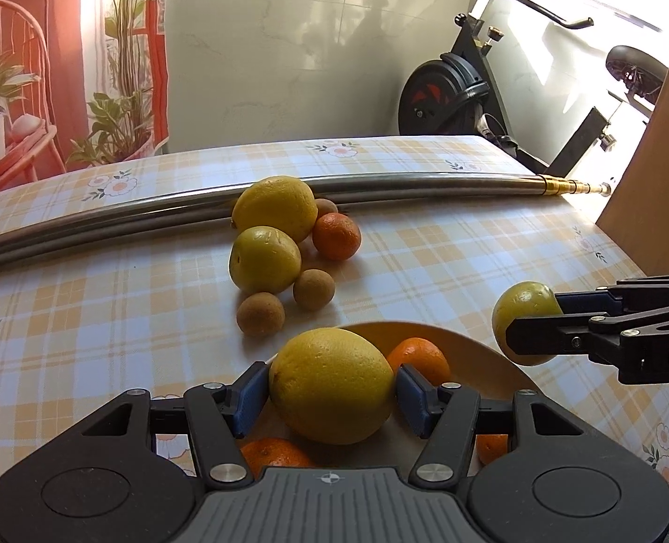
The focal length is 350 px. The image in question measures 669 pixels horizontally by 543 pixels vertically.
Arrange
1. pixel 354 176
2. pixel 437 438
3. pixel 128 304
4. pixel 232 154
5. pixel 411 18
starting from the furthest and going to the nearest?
pixel 411 18 > pixel 232 154 > pixel 354 176 > pixel 128 304 > pixel 437 438

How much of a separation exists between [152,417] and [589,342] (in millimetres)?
168

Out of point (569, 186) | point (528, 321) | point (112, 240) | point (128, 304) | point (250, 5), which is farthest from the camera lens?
point (250, 5)

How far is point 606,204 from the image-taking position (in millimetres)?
428

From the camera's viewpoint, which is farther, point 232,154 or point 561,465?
point 232,154

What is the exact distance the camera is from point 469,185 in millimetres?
366

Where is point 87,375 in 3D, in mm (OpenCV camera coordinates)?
(-151, 62, 168)

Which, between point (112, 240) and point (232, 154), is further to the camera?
point (232, 154)

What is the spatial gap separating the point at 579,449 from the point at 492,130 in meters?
0.90

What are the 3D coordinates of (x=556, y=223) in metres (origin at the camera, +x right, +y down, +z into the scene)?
(0.285, -0.065, 0.383)

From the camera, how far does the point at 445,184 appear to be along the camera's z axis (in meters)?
0.35

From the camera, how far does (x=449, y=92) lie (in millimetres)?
1073

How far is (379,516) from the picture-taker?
0.05 metres

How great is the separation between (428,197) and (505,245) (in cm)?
9.5

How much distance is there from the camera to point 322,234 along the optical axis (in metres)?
0.26

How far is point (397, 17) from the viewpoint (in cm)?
117.5

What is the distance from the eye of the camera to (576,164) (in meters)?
0.72

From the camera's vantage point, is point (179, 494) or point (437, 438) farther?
point (437, 438)

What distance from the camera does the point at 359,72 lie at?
4.285 feet

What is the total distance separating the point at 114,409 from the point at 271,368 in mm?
73

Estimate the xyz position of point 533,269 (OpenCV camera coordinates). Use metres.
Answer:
(0.194, -0.004, 0.303)

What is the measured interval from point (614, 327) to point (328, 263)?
20.1cm

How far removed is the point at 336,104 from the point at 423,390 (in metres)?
1.48
